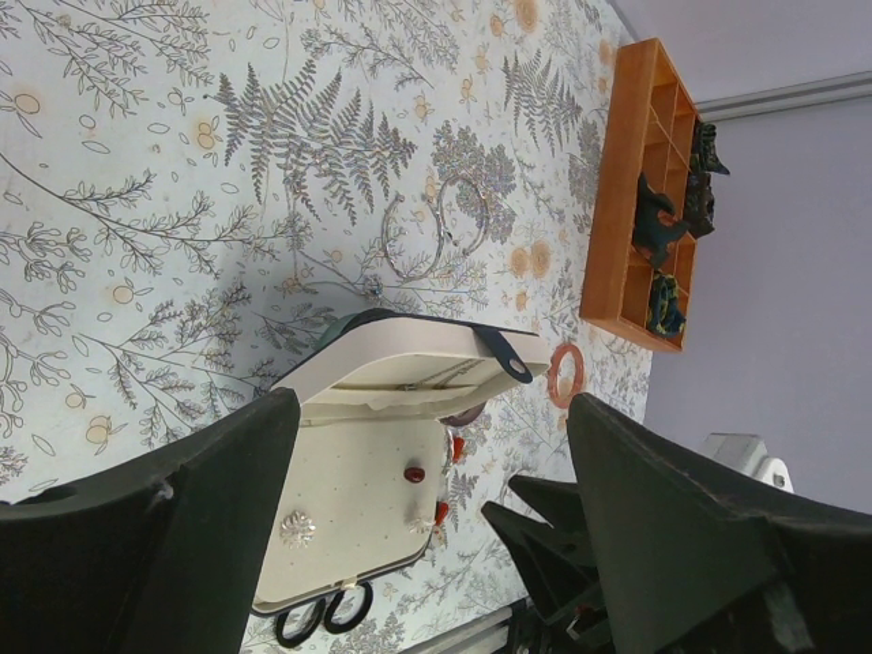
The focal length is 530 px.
Only counting the approach direction, the red bead at x=413, y=476 is forward of the fingertip plane by 8.2 cm.
The lateral offset of the red bead at x=413, y=476 from the gripper fingertips is 1.4 cm left.
The arm's lateral step to align the jaws with the case is 3.6 cm left.
Counting only the direction the gripper points, the case is ahead of the jaw tips by 10.2 cm.
